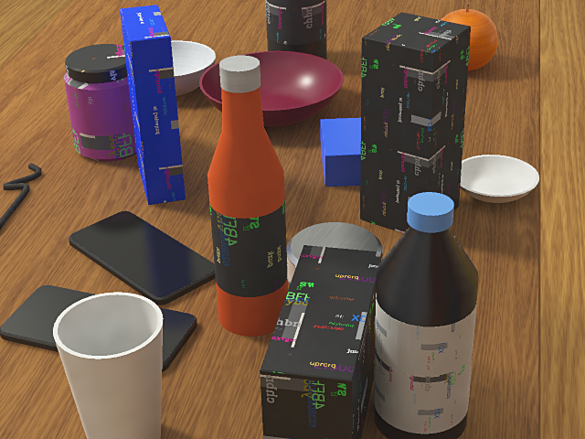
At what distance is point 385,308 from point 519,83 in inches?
25.65

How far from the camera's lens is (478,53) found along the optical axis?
50.30 inches

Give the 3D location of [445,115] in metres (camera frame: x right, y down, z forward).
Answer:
(0.138, -0.094, 0.948)

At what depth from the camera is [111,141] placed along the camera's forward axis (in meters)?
1.121

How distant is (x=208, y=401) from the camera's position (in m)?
0.805

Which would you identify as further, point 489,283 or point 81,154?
point 81,154

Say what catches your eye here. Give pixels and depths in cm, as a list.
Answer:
- bowl [284, 86]: 127.2 cm

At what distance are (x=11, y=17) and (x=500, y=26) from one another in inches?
104.07

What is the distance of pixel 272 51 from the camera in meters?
1.280

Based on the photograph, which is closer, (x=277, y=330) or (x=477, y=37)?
(x=277, y=330)

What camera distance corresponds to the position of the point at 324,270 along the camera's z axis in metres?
0.787

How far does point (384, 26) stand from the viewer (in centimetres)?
94.3

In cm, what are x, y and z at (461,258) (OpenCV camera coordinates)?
(11.2, 2.6, 69.8)

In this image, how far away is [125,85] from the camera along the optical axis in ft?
3.606

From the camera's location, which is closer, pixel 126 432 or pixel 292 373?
pixel 292 373

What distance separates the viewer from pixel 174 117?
101.5 centimetres

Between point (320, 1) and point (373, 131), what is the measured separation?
376mm

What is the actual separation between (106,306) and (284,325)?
5.09 inches
